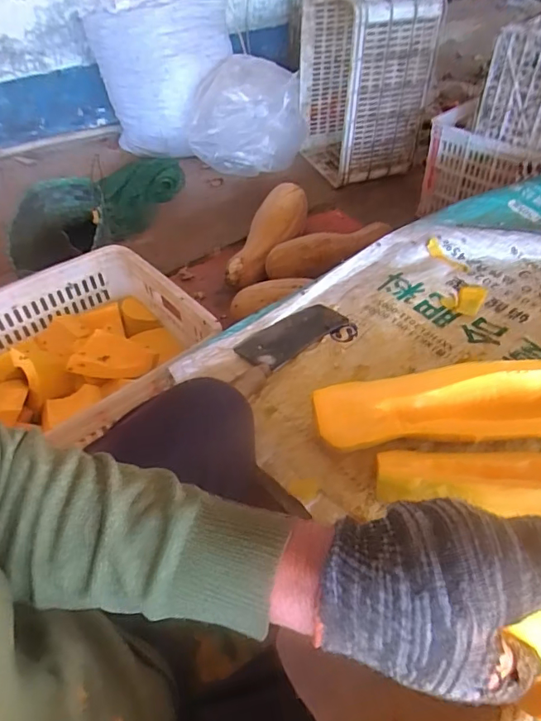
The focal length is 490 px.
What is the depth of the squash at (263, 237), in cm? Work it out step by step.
Edges: (301, 188), (233, 287)
Actual size ≈ 32.7 cm
Size in the image = √((301 − 233)² + (287 − 188)²) = 120 px
Depth = focal length × actual size / size in the image = 490 × 32.7 / 120 = 133.5 cm
